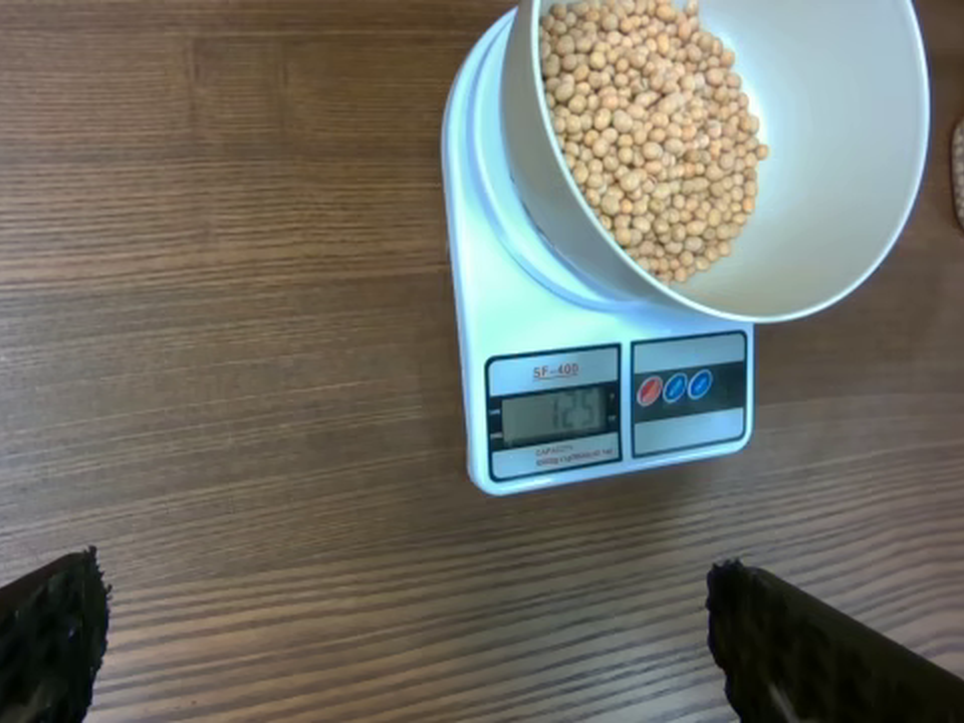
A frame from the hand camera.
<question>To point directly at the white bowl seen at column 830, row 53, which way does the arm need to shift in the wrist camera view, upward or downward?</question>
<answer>Up</answer>
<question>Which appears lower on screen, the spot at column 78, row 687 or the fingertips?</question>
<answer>The spot at column 78, row 687</answer>
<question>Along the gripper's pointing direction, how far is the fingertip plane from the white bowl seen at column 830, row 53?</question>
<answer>~22.2 centimetres</answer>
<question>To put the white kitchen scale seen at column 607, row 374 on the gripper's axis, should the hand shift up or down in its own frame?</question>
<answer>Down</answer>
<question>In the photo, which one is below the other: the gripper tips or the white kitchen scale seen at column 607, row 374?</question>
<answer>The gripper tips</answer>
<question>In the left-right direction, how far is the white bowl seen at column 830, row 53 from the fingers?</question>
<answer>Right: 16.6 centimetres</answer>
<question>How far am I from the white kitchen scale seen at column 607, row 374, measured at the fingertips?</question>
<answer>~21.8 centimetres</answer>
